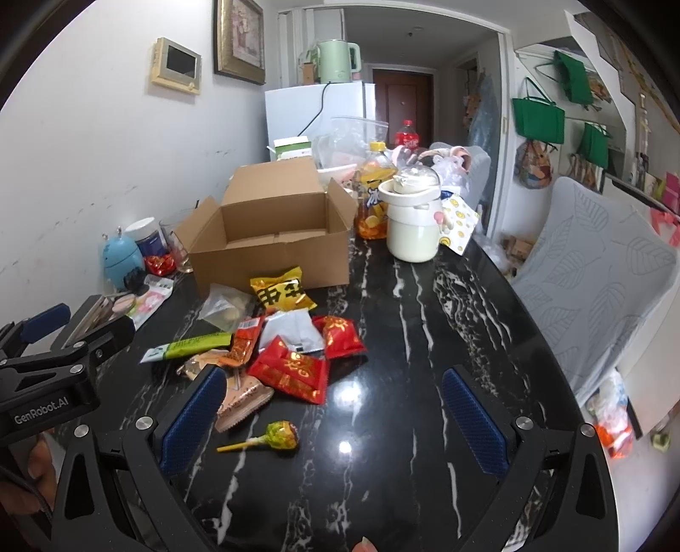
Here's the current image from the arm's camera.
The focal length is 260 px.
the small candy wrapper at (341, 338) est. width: 0.04 meters
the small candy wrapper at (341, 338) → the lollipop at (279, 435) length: 0.12 meters
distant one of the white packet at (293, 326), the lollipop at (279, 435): the white packet
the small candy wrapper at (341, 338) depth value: 0.27 meters
